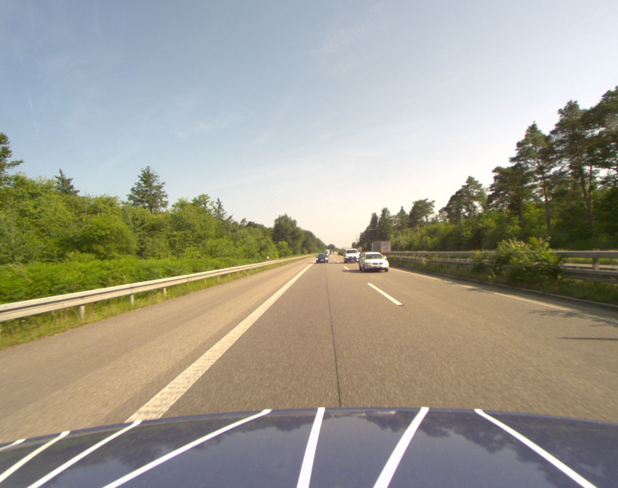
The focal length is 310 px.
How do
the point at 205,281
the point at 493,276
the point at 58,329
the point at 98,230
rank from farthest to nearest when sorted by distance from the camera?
the point at 98,230, the point at 205,281, the point at 493,276, the point at 58,329

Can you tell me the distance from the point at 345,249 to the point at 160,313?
3745 cm

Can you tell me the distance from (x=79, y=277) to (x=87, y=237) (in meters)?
24.2

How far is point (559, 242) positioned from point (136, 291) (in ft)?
196

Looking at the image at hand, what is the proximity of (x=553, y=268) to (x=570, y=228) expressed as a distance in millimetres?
44146

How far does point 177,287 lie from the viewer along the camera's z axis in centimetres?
1389

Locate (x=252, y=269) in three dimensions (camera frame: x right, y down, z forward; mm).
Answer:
(-4649, 2199, 25589)

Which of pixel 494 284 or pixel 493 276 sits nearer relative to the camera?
pixel 494 284

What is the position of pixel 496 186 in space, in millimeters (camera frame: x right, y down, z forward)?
(34434, -10335, 54872)

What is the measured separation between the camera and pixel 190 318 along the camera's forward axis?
824 cm

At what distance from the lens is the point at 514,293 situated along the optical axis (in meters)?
10.1

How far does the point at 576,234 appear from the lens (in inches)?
1622

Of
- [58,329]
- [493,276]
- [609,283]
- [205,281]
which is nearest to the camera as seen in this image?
[58,329]

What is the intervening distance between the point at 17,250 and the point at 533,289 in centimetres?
3292

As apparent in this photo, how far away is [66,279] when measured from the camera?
895cm

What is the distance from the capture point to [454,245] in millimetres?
71975

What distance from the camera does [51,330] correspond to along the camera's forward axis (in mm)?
6743

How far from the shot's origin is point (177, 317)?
8613 mm

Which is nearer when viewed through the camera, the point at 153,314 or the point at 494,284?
the point at 153,314

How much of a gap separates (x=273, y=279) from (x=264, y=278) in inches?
57.9

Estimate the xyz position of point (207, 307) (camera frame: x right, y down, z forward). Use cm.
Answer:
(-329, 210, 1011)

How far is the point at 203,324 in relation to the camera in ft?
25.0

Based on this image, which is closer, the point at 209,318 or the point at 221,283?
the point at 209,318
